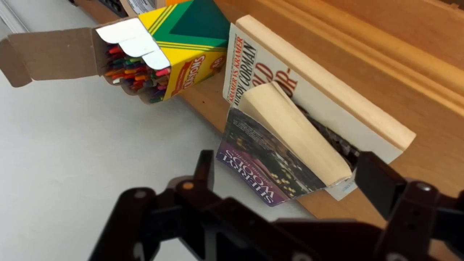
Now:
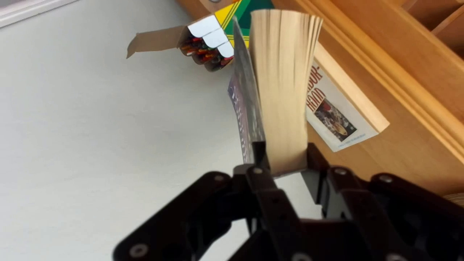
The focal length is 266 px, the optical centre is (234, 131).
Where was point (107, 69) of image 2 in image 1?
[33, 129]
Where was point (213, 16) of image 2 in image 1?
[136, 19]
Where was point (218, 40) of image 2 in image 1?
[145, 49]
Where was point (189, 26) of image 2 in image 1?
[98, 29]
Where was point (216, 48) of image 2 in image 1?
[140, 57]
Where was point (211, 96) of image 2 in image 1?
[169, 151]
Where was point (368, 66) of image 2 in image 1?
[359, 52]
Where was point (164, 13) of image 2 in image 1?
hidden
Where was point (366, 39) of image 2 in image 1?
[347, 18]
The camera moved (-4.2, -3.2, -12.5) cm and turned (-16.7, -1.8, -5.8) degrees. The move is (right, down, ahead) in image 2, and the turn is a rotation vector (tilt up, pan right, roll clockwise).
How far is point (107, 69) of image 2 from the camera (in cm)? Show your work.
Match in image 1: (33, 129)
Lens distortion: small
Corrected for the turn = (33, 129) rotated by (16.7, 1.8, 5.8) degrees = (40, 29)
Shift in x = 40 - 107 = -67 px
Pixels from centre = 40 - 234 = -194 px
Depth = (focal length · move right - pixels from centre · move ahead) / shift = (266 · (-4.2) - (-194) · (-12.5)) / (-67) = (-1117.2 - 2425) / (-67) = -3542.2 / (-67) = 52.9 cm
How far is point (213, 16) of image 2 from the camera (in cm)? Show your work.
Match in image 1: (136, 19)
Lens distortion: small
Corrected for the turn = (136, 19) rotated by (16.7, 1.8, 5.8) degrees = (145, -98)
Shift in y = -98 - 16 = -114 px
Pixels from centre = -98 - 131 = -229 px
Depth = (focal length · move down - pixels from centre · move ahead) / shift = (266 · (-3.2) - (-229) · (-12.5)) / (-114) = (-851.2 - 2862.5) / (-114) = -3713.7 / (-114) = 32.6 cm
